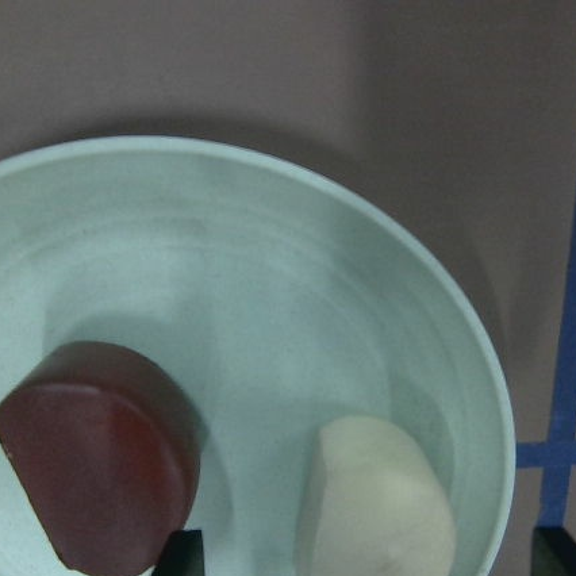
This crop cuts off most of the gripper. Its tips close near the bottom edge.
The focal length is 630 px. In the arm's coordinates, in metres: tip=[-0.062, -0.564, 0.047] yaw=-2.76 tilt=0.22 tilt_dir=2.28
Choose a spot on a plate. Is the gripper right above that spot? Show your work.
Plate: at (287, 303)
Spot straight below the gripper: (358, 524)
Gap right in the image ≈ -0.017 m
Gap up in the image ≈ 0.054 m
Image right, in the arm's axes = (cos(yaw), sin(yaw)) = (cos(-2.76), sin(-2.76)) = (-0.928, -0.372)
Image up, in the arm's axes = (-sin(yaw), cos(yaw)) = (0.372, -0.928)
Move = gap right × image right + gap up × image up = -0.017 × (-0.928, -0.372) + 0.054 × (0.372, -0.928) = (0.036, -0.044) m
Goal = tip + move = (-0.062, -0.564) + (0.036, -0.044) = (-0.026, -0.608) m
Length of the move = √(0.036² + (-0.044)²) = 0.057 m
Lined up (within 0.02 m)? 0.057 ≥ 0.02, so no
